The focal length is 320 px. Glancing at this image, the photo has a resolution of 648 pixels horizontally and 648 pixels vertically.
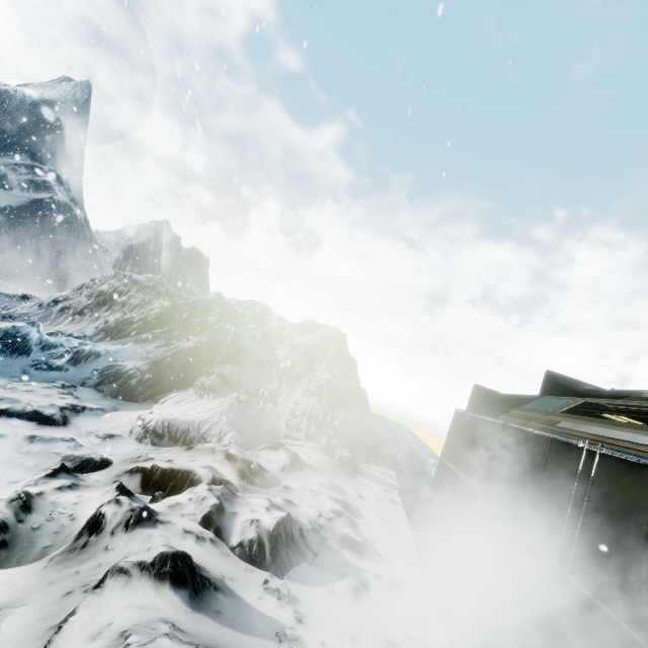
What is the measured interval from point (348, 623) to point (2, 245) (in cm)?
4273

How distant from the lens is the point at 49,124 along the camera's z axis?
155ft

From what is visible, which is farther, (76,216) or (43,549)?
(76,216)

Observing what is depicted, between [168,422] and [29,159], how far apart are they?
5296 cm

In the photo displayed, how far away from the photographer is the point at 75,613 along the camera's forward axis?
2676mm

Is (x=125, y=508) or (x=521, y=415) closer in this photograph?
(x=125, y=508)

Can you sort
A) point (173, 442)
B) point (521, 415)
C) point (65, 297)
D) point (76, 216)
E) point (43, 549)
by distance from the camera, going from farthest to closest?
point (76, 216)
point (65, 297)
point (173, 442)
point (521, 415)
point (43, 549)

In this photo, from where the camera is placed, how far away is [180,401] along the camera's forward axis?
11281mm

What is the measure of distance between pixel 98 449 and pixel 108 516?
4209 millimetres

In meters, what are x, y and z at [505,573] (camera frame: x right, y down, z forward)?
(2.61, 3.59, 4.66)

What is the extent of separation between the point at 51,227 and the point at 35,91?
34326 mm

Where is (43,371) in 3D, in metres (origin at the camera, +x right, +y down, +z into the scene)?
(-8.73, 1.46, 10.06)

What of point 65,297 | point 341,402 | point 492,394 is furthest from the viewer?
point 65,297

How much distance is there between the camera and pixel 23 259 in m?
32.1

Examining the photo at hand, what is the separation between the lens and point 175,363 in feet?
40.4

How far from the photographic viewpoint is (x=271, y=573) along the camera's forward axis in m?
4.23

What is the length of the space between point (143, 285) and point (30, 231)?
24.4 meters

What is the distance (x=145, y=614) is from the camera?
2.81 metres

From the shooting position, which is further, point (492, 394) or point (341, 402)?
point (341, 402)

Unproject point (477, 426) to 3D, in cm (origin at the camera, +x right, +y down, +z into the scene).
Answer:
(360, 241, 761)

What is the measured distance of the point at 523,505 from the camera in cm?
480

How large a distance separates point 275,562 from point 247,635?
118 cm

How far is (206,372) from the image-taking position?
41.8ft
